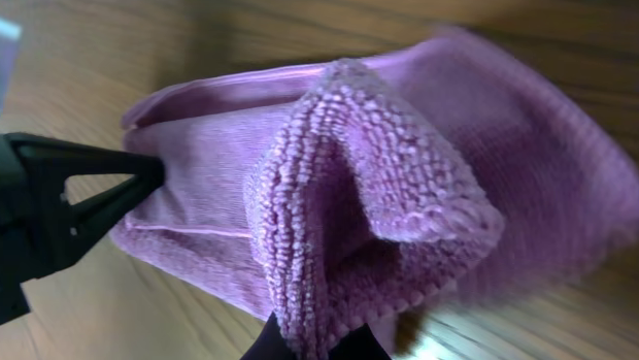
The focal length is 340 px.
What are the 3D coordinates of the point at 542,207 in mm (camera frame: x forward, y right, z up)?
(103, 68, -9)

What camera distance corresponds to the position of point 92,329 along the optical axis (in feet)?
1.031

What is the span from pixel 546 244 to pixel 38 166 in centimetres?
21.3

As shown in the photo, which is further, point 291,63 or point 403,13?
point 291,63

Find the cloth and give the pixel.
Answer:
[359, 199]

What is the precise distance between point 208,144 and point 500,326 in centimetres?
15.8

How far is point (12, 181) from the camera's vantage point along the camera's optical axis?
13.8 centimetres

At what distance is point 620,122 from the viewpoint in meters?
0.093

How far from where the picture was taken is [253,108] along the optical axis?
0.170 m

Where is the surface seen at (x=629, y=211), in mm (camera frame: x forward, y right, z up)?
(92, 85, -9)

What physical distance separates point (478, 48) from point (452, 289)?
83mm

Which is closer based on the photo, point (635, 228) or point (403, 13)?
point (635, 228)

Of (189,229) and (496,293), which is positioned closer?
(496,293)

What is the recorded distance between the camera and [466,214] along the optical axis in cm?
6.5

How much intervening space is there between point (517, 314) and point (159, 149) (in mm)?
207

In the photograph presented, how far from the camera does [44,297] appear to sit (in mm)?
400

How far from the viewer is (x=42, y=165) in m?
0.157

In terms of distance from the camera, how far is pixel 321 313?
0.068m
